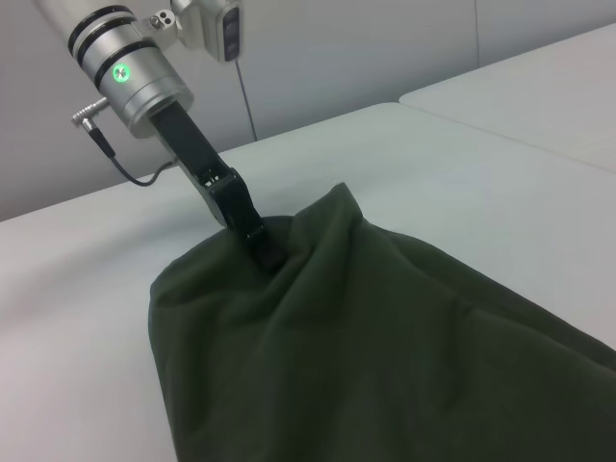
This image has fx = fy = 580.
### What's the depth of the surface at <111, 441> in this frame? Answer in cm. No need to be exact.
About 36cm

### closer one? the surface at <105, 120> / the shirt at <385, 336>
The shirt at <385, 336>

### Which is nearer in depth, the surface at <316, 156> or the surface at <382, 404>?
The surface at <382, 404>

### please estimate depth for the surface at <140, 250>
Answer in cm. No need to be exact.
About 60cm

